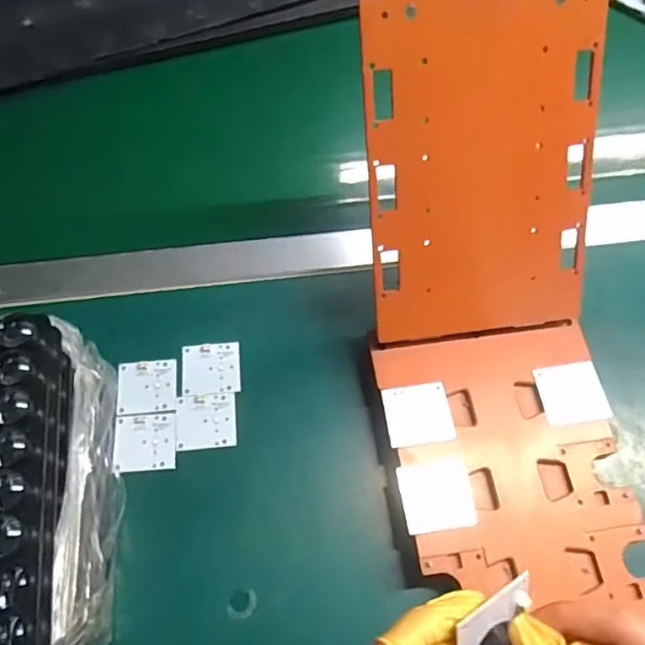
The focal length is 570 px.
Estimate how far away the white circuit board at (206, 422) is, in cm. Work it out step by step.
Edges: (176, 422), (236, 422)
Real span ≈ 4.8 cm
Span in the image = 236 - 176 = 60 px
Depth = focal length · real span / span in the image = 570 · 4.8 / 60 = 45.6 cm
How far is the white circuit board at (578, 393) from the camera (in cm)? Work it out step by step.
Edges: (540, 399), (603, 389)
Real span ≈ 5.0 cm
Span in the image = √((603 - 540)² + (399 - 389)²) = 64 px
Depth = focal length · real span / span in the image = 570 · 5.0 / 64 = 44.5 cm
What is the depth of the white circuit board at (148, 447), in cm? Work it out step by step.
Edges: (114, 443), (176, 443)
Real span ≈ 4.9 cm
Span in the image = 176 - 114 = 62 px
Depth = focal length · real span / span in the image = 570 · 4.9 / 62 = 45.0 cm
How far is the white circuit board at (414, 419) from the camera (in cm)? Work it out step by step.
Edges: (385, 420), (450, 410)
Real span ≈ 4.9 cm
Span in the image = √((450 - 385)² + (420 - 410)²) = 66 px
Depth = focal length · real span / span in the image = 570 · 4.9 / 66 = 42.3 cm
